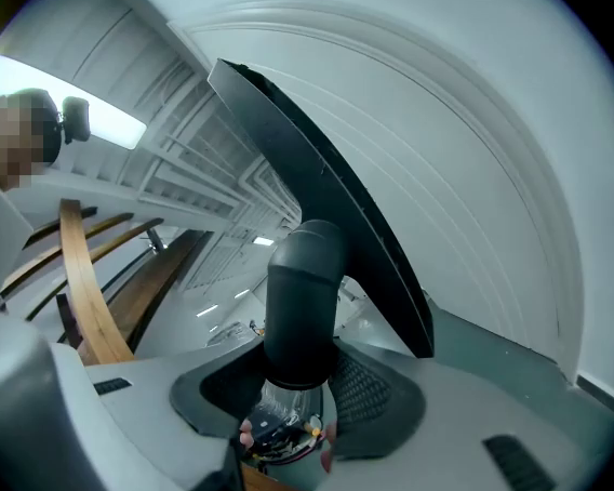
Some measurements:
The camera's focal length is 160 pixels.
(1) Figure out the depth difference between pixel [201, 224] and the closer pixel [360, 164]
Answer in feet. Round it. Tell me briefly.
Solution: Around 5ft deeper.
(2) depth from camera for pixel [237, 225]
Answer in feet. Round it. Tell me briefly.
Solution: It's roughly 9ft from the lens.
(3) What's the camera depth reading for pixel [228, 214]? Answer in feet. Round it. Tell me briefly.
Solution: Approximately 8ft.
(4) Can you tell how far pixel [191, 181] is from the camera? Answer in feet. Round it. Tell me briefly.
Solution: Close to 4ft.
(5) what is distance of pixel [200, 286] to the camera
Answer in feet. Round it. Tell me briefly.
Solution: Roughly 11ft.
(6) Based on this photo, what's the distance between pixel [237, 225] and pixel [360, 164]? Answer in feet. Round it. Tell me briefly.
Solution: They're about 8ft apart.
